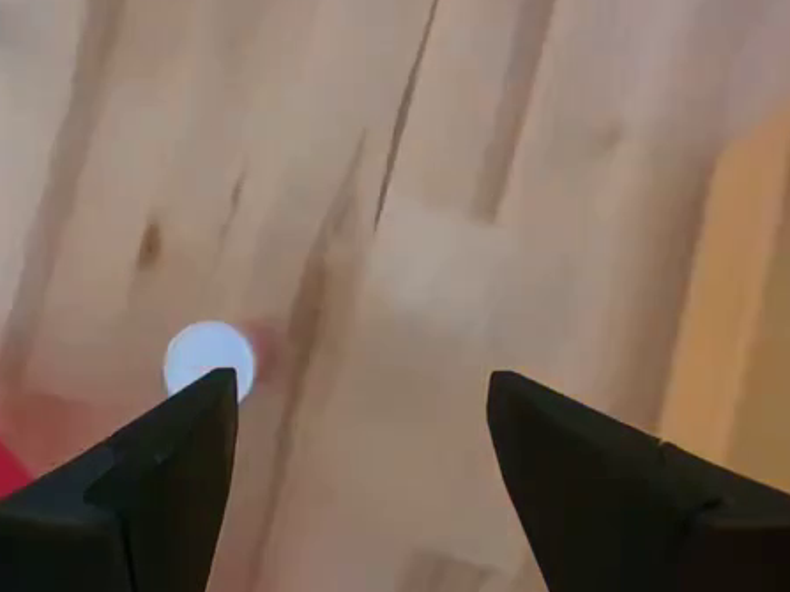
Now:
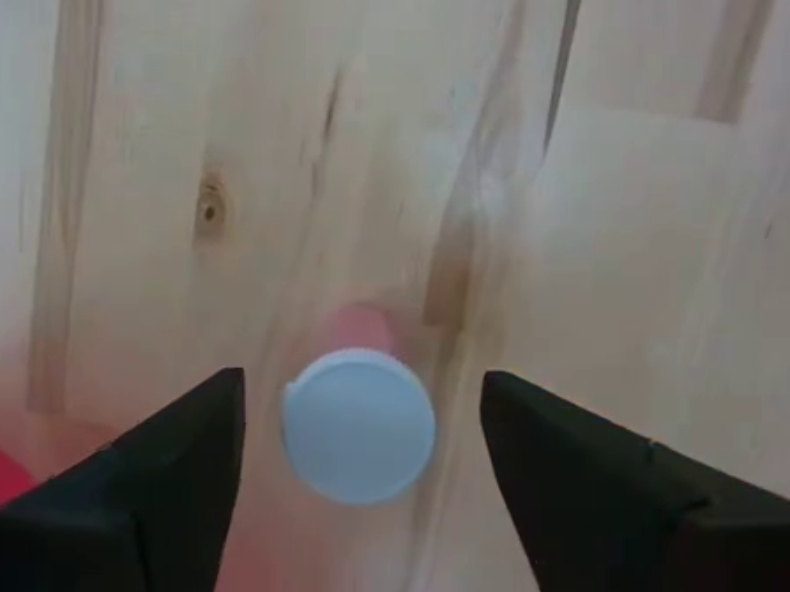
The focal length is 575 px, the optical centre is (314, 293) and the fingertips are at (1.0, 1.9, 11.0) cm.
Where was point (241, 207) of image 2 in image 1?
[171, 249]
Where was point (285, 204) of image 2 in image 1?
[202, 249]
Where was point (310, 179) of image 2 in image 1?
[219, 234]
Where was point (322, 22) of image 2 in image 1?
[237, 132]
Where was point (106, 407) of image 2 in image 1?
[57, 383]
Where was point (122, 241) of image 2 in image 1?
[85, 266]
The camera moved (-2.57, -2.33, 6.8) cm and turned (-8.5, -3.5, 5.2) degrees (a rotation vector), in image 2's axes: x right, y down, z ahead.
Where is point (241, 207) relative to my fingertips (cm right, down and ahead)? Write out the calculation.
In image 1: (171, 249)
Lens distortion: small
Without the rotation = (171, 249) rotated by (8.5, 3.5, -5.2) degrees = (198, 175)
Shift in x = 198 - 241 = -43 px
Pixels from centre = 198 - 314 = -116 px
Depth = (focal length * move right - pixels from centre * move ahead) / shift = (575 * (-2.57) - (-116) * 6.8) / (-43) = (-1477.75 - (-788.8)) / (-43) = -688.95 / (-43) = 16.0 cm
Right of the camera = (x - centre x) * depth / focal length = (241 - 314) * 16.0 / 575 = -2.0 cm
Down from the camera = (y - centre y) * depth / focal length = (207 - 293) * 16.0 / 575 = -2.4 cm
From the fingertips = (right, down, depth) - fingertips = (-2.0, -2.4, 16.0) - (1.0, 1.9, 11.0) = (-3.0, -4.3, 5.0) cm
Would the fingertips close on that exact spot? no
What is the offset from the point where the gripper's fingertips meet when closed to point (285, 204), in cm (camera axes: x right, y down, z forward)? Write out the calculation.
In image 1: (202, 249)
Lens distortion: small
Without the rotation = (202, 249) rotated by (8.5, 3.5, -5.2) degrees = (229, 172)
Shift in x = 229 - 285 = -56 px
Pixels from centre = 229 - 314 = -85 px
Depth = (focal length * move right - pixels from centre * move ahead) / shift = (575 * (-2.57) - (-85) * 6.8) / (-56) = (-1477.75 - (-578)) / (-56) = -899.75 / (-56) = 16.1 cm
Right of the camera = (x - centre x) * depth / focal length = (285 - 314) * 16.1 / 575 = -0.8 cm
Down from the camera = (y - centre y) * depth / focal length = (204 - 293) * 16.1 / 575 = -2.5 cm
From the fingertips = (right, down, depth) - fingertips = (-0.8, -2.5, 16.1) - (1.0, 1.9, 11.0) = (-1.8, -4.4, 5.1) cm
Would the fingertips close on that exact spot? no
